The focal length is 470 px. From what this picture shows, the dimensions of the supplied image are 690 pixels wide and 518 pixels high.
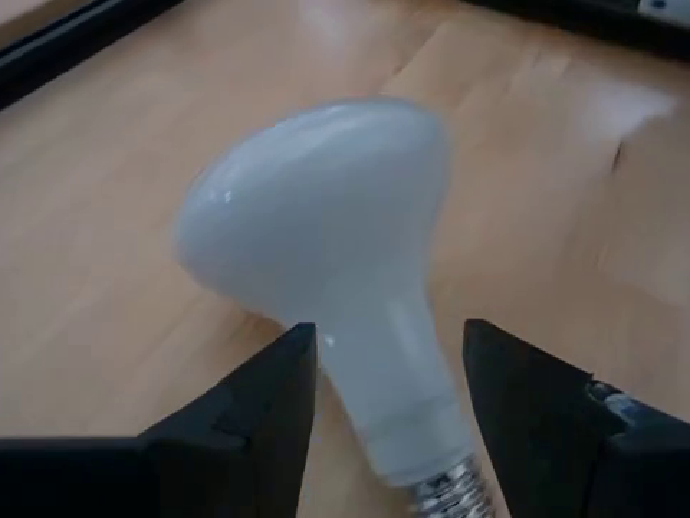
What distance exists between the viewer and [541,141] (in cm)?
23.4

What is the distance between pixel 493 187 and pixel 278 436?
0.570ft

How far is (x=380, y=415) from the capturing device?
0.432 feet

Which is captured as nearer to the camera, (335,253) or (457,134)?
(335,253)

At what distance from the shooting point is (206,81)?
26.0 centimetres

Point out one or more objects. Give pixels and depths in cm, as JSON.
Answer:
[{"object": "white lightbulb", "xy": [314, 216], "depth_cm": 12.7}]

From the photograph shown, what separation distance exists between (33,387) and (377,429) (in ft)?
0.391

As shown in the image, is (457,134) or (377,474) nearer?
(377,474)

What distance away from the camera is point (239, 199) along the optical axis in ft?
0.419

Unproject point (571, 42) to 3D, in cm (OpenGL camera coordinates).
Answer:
(14.2, 13.6, -28.9)

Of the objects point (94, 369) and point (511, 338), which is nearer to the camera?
point (511, 338)

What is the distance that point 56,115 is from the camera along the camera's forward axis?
24.1cm

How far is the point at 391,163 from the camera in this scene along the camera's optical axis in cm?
13.1

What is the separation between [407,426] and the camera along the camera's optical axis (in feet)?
0.424

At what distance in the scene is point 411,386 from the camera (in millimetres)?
131

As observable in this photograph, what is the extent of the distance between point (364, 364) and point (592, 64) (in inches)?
9.76

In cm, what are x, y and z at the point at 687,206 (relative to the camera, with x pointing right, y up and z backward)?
(15.6, 2.4, -21.0)

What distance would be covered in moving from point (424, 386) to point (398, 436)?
16 millimetres
